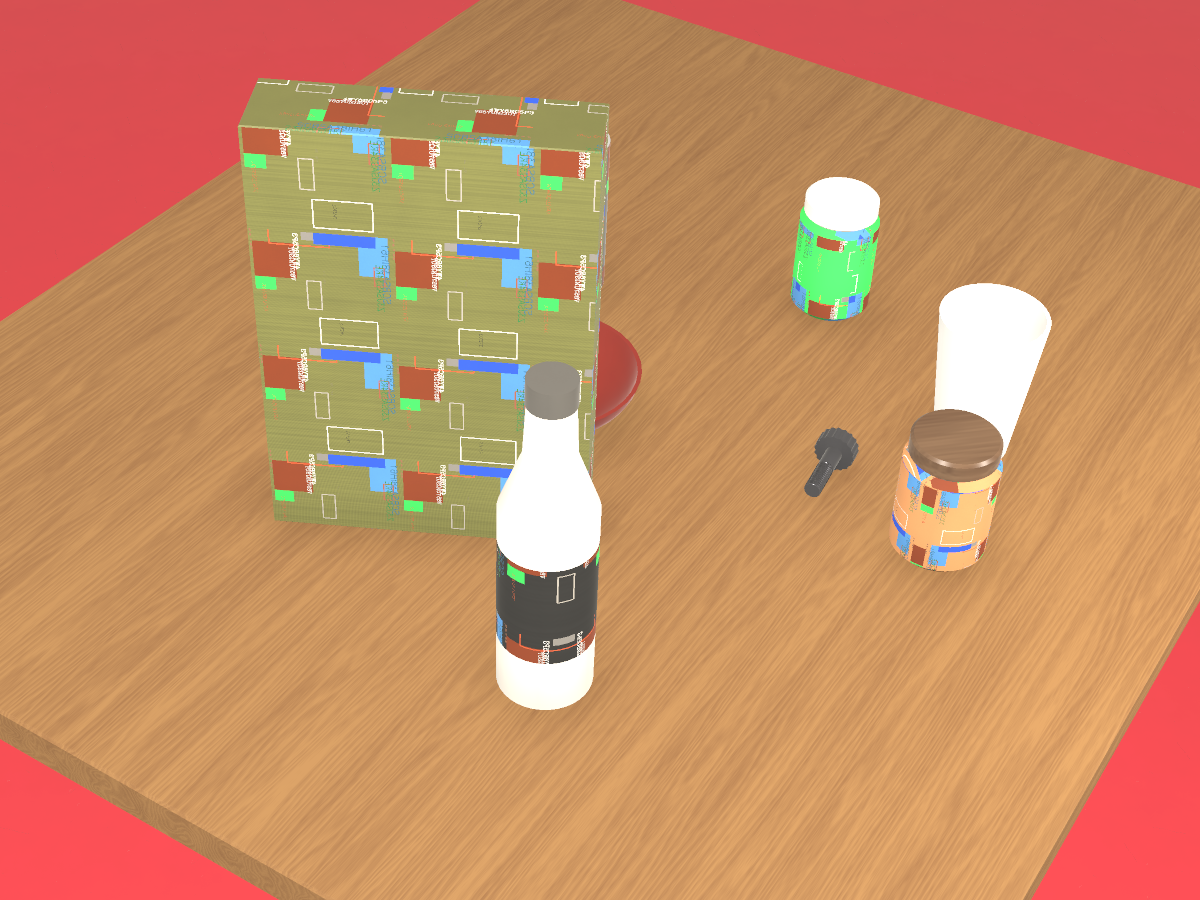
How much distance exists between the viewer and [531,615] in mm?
1145

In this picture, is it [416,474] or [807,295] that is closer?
[416,474]

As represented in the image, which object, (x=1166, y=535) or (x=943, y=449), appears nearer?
(x=943, y=449)

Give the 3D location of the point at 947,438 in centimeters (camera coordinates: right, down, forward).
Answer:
(22.1, -0.7, 125.9)

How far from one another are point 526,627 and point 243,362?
0.401 m

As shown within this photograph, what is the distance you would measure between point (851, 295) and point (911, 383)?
0.283ft

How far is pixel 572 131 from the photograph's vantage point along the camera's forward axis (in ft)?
3.704

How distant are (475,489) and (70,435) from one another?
0.304 meters

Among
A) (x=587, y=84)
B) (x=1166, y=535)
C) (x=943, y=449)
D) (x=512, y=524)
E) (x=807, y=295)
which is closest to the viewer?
(x=512, y=524)

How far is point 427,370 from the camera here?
4.012 ft

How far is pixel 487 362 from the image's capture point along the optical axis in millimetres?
1215

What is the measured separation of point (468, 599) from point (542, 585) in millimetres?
148

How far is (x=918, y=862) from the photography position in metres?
1.117

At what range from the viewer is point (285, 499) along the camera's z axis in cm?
130.2

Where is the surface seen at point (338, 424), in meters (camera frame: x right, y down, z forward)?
(-0.166, -0.016, 1.257)

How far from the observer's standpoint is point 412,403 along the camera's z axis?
1241mm

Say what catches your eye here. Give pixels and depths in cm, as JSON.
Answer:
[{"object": "cup", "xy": [988, 367], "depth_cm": 131.8}, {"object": "jar", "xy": [946, 490], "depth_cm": 125.0}]

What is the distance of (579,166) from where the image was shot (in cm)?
112.0
